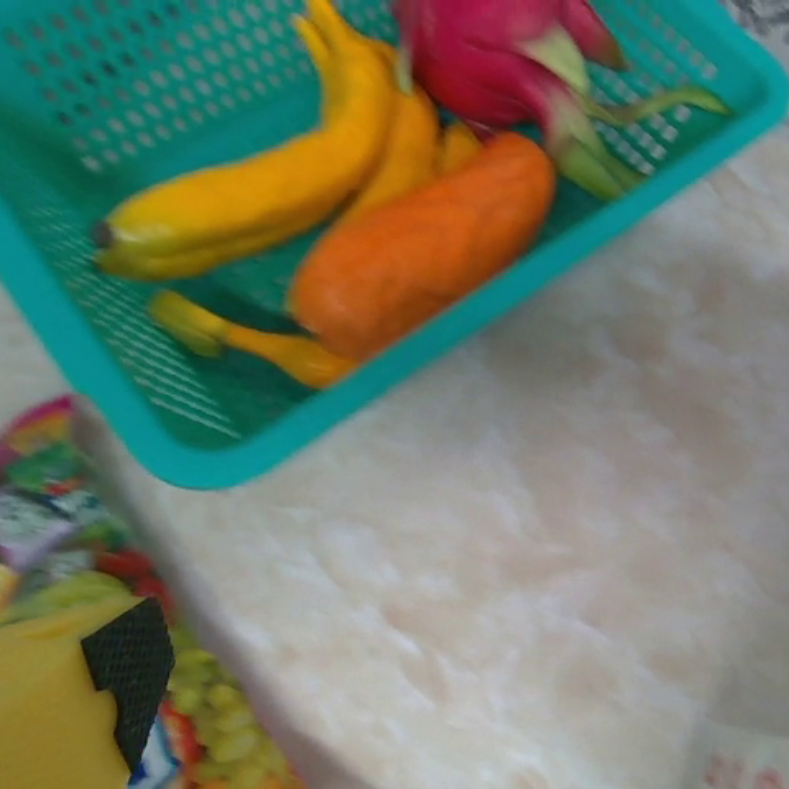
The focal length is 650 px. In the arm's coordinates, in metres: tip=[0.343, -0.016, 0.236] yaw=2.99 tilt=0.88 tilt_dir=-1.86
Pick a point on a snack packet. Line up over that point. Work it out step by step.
Snack packet: pixel (48, 549)
Spot straight below the gripper: (406, 669)
Error right in the image ≈ -0.150 m
Error up in the image ≈ 0.043 m
Image right, in the arm's axes = (cos(yaw), sin(yaw)) = (cos(2.99), sin(2.99)) = (-0.989, 0.151)
Image up, in the arm's axes = (-sin(yaw), cos(yaw)) = (-0.151, -0.989)
Move = error right × image right + error up × image up = -0.150 × (-0.989, 0.151) + 0.043 × (-0.151, -0.989) = (0.142, -0.065) m
Target = tip + move = (0.343, -0.016) + (0.142, -0.065) = (0.485, -0.081) m
Length of the move = √(0.142² + (-0.065)²) = 0.156 m
Lined up to begin with (within 0.02 m)? 0.156 ≥ 0.02, so no
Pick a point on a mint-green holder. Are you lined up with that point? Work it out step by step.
Mint-green holder: pixel (99, 99)
Spot straight below the gripper: (406, 669)
Error right in the image ≈ -0.178 m
Error up in the image ≈ 0.273 m
Image right, in the arm's axes = (cos(yaw), sin(yaw)) = (cos(2.99), sin(2.99)) = (-0.989, 0.151)
Image up, in the arm's axes = (-sin(yaw), cos(yaw)) = (-0.151, -0.989)
Move = error right × image right + error up × image up = -0.178 × (-0.989, 0.151) + 0.273 × (-0.151, -0.989) = (0.135, -0.297) m
Target = tip + move = (0.343, -0.016) + (0.135, -0.297) = (0.478, -0.313) m
Length of the move = √(0.135² + (-0.297)²) = 0.326 m
Lined up (within 0.02 m)? 0.326 ≥ 0.02, so no
